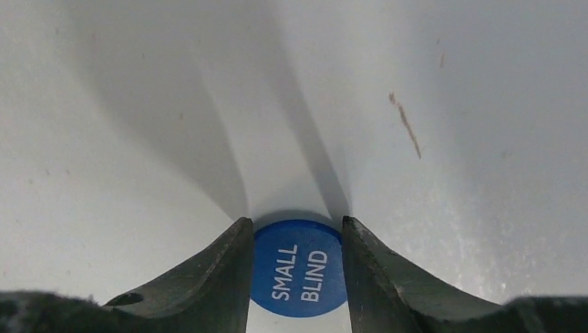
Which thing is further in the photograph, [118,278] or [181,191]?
[118,278]

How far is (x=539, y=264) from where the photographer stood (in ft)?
0.500

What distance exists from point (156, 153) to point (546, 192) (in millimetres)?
139

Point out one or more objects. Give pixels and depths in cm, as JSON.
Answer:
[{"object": "blue button", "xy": [298, 271], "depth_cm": 15.3}]

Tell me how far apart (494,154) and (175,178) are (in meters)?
0.112

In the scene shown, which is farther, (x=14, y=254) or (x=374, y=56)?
(x=14, y=254)

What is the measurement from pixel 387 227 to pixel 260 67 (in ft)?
0.247

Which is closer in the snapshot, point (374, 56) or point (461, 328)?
point (461, 328)

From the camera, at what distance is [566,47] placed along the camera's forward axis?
4.59 inches

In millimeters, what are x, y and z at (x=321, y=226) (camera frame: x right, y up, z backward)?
(10, -23, -146)

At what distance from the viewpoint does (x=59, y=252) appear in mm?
160

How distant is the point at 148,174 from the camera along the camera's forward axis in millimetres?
142

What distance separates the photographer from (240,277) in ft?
0.355

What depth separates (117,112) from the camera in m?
0.132

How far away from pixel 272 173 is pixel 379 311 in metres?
0.071

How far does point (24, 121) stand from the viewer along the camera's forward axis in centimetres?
13.5

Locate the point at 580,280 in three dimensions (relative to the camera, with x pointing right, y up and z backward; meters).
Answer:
(0.117, -0.047, -0.155)

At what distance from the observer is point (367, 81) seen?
0.405ft
